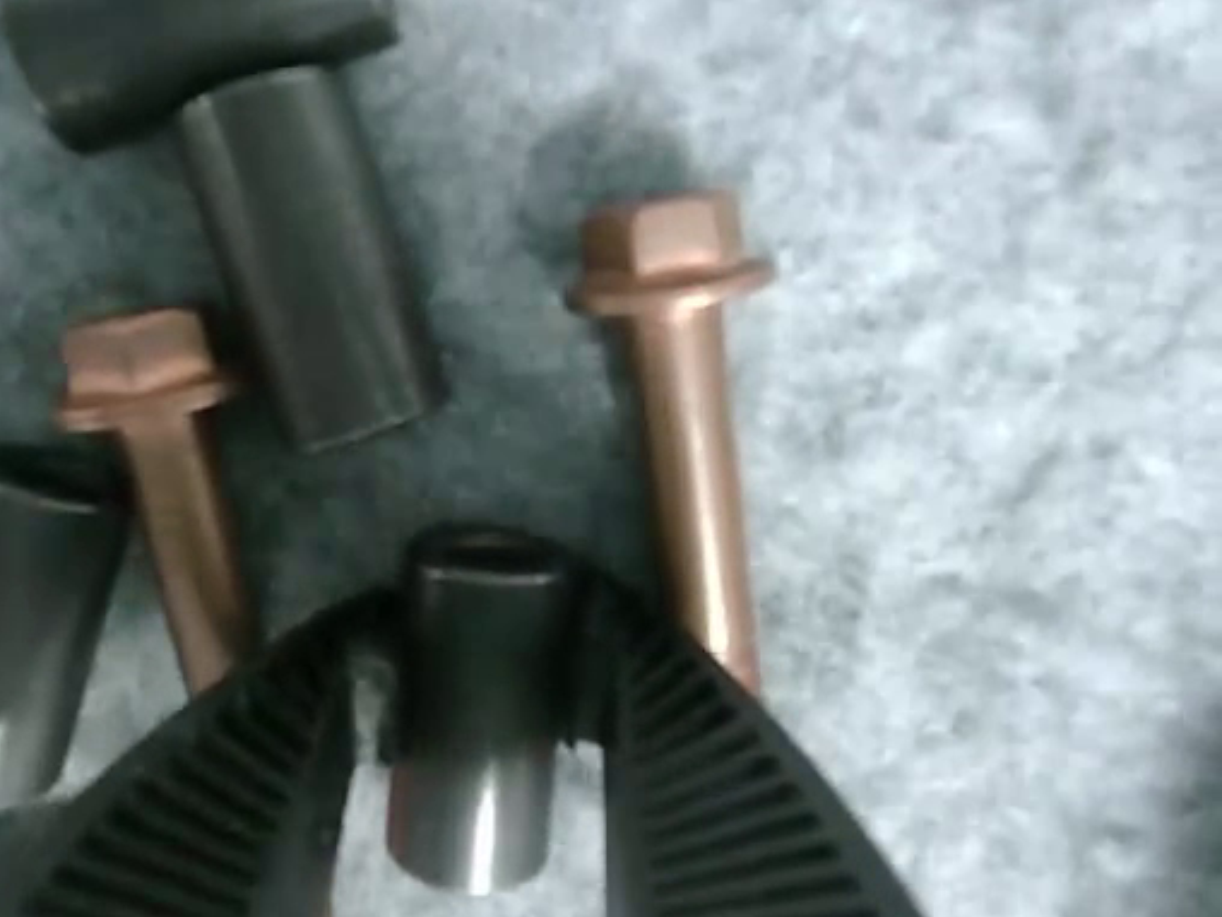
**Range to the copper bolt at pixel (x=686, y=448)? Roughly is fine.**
About 11 cm from the camera.

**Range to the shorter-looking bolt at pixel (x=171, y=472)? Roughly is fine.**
About 11 cm from the camera.

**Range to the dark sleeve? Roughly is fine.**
About 11 cm from the camera.

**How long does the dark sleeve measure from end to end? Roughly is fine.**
Approximately 4 cm.

